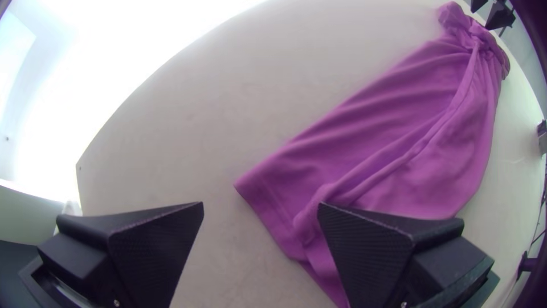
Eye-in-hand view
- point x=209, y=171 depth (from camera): 20.0 cm
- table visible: yes
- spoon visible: no
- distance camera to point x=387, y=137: 16.6 cm
